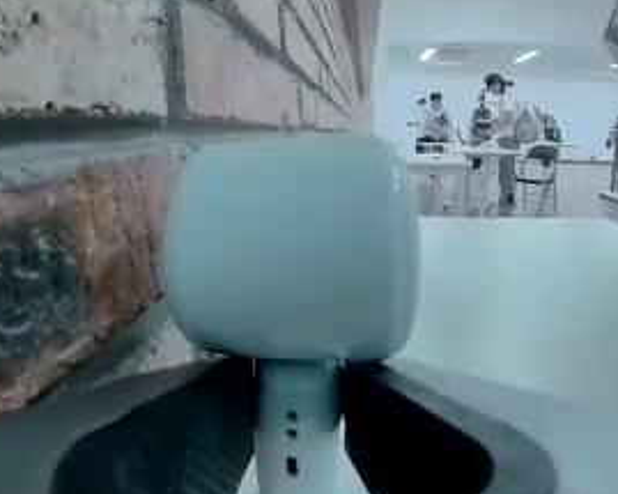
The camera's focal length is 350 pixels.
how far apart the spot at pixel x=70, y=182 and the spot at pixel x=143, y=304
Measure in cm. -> 4.5 centimeters
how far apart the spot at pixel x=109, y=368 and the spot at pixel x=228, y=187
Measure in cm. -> 5.9 centimeters
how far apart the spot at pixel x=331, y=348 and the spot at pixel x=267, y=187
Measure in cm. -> 4.2 centimeters
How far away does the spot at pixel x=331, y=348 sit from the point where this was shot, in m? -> 0.085 meters
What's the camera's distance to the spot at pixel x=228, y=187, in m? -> 0.079 meters
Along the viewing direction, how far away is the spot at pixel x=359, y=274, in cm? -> 7.9 centimeters
